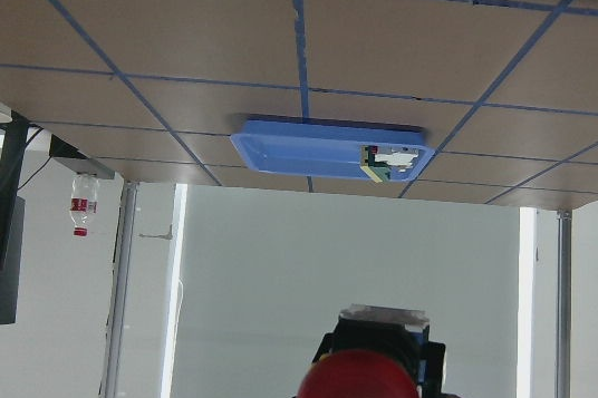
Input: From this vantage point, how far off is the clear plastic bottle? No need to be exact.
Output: Approx. 136 cm.
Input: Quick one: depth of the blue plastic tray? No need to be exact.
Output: Approx. 96 cm.
